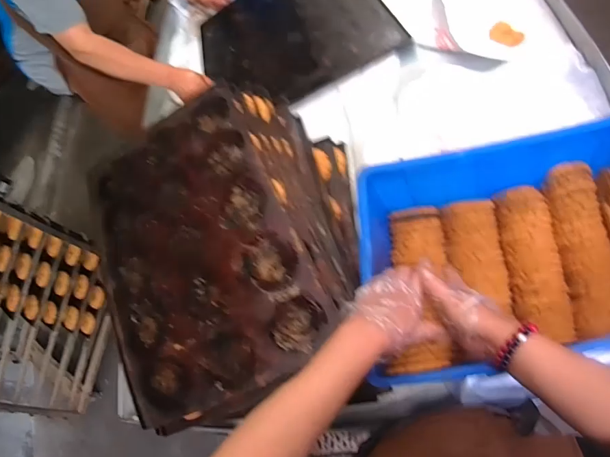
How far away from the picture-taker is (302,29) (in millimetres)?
1133

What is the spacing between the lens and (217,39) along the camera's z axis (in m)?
1.30

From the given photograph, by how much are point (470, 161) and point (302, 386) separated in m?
0.45

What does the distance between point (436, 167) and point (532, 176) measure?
202mm

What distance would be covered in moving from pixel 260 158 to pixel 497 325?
0.50 metres

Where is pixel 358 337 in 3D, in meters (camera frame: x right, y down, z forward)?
(0.062, 0.131, 0.491)

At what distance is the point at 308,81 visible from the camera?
41.61 inches

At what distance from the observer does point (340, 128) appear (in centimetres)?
99.0

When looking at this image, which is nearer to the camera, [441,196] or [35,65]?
[441,196]

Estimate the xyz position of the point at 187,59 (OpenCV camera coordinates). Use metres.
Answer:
(-0.400, -0.556, 1.293)

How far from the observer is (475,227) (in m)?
0.71

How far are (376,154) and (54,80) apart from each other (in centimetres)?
102.7

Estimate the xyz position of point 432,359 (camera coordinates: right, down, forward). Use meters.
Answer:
(0.178, 0.190, 0.562)

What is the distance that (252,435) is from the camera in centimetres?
40.5

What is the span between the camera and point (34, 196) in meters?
2.22

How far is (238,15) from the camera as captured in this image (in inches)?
51.01

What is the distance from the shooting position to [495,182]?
70.6 cm

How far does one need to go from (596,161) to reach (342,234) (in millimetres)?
523

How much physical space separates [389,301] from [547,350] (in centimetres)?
21.4
